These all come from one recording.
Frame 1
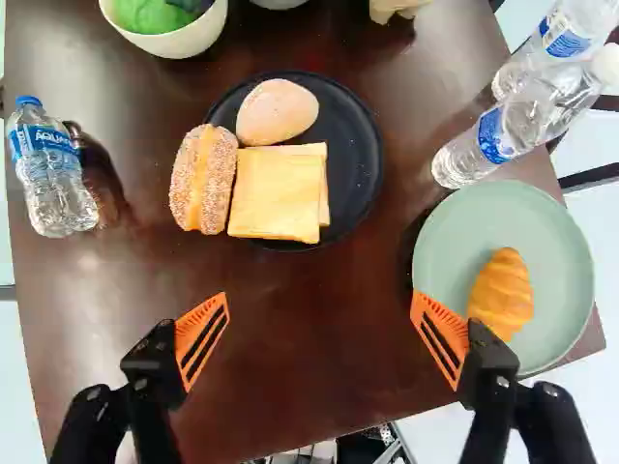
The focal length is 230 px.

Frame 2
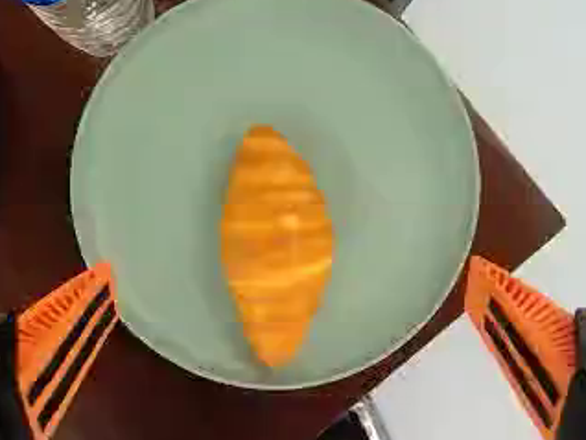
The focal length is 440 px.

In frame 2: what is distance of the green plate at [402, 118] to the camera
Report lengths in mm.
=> About 283 mm
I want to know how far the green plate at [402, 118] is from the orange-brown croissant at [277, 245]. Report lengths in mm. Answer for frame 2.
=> About 118 mm
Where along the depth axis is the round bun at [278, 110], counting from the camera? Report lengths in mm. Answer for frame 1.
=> About 279 mm
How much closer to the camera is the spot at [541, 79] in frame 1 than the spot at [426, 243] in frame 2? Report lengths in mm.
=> 99 mm
